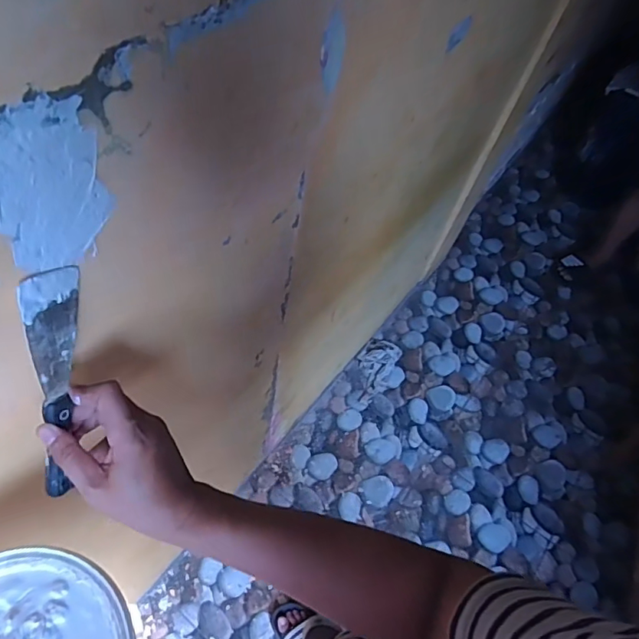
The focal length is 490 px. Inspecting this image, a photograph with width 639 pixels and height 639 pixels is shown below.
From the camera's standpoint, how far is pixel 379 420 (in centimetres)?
164.8

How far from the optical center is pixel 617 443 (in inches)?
57.90

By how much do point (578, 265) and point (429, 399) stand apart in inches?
36.49

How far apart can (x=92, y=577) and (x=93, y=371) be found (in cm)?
17.2

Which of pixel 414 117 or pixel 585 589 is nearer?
pixel 414 117

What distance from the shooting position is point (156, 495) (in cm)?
37.5

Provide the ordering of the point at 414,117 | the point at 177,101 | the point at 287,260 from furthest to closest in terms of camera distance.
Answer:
the point at 414,117, the point at 287,260, the point at 177,101

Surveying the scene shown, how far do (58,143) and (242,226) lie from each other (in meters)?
0.248

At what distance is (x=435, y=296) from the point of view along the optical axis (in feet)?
6.551

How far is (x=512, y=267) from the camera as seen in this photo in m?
2.163

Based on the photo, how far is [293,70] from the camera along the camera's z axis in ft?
1.440

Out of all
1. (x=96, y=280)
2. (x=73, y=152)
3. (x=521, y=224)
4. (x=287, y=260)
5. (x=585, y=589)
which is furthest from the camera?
(x=521, y=224)

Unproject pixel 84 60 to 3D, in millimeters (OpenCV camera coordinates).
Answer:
(-131, -144, 268)

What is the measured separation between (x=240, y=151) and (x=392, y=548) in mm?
367

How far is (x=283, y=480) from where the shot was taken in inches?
58.41

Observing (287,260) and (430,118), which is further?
(430,118)

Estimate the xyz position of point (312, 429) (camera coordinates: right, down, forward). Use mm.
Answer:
(-27, 354, 1585)

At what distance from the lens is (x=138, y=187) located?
0.365 meters

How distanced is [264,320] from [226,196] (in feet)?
1.047

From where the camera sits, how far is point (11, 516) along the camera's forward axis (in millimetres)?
1155

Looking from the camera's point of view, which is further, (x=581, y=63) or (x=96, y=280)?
(x=581, y=63)

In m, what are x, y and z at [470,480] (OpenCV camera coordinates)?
(0.468, 0.502, 1.573)

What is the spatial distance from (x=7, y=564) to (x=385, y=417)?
1.367 m
